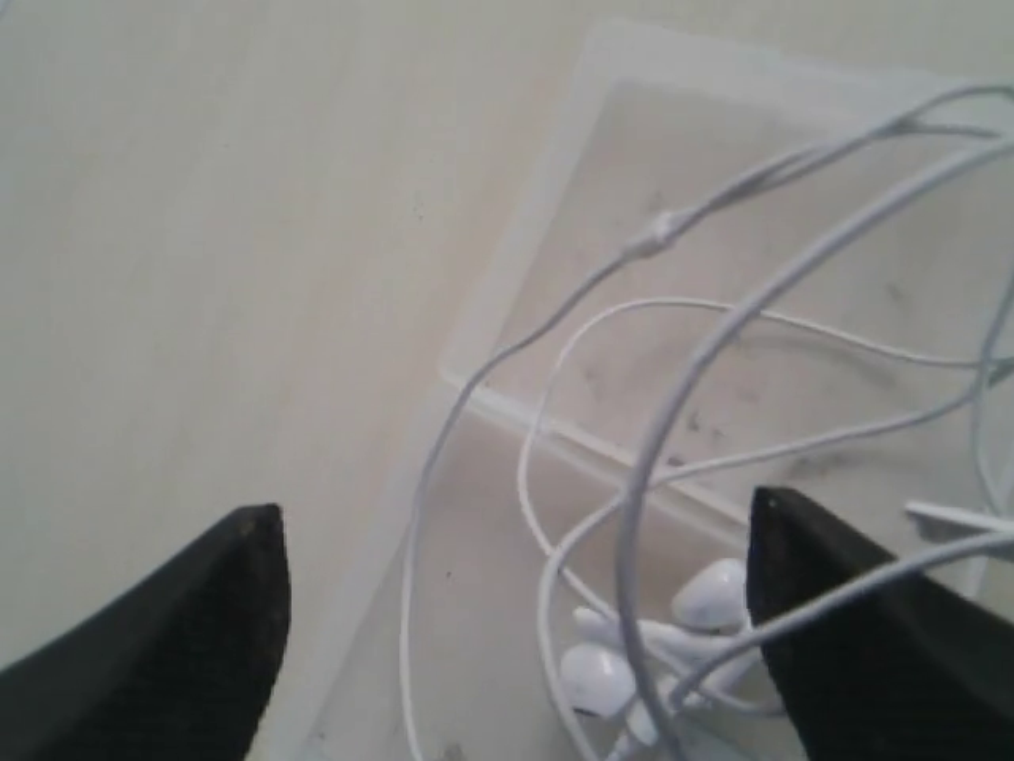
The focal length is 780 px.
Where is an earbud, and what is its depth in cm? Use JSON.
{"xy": [596, 677], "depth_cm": 16.3}
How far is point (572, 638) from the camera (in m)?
0.167
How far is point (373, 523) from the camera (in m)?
0.196
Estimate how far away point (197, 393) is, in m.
0.231
